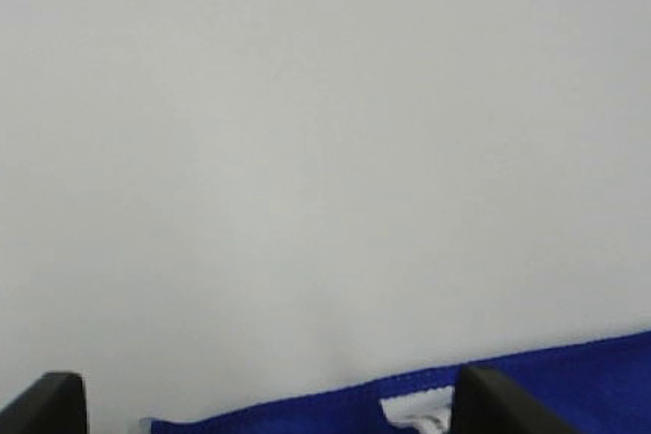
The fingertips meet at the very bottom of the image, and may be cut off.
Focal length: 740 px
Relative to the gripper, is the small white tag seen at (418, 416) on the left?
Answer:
no
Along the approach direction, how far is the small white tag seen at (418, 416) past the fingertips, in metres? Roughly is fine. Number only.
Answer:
0.07
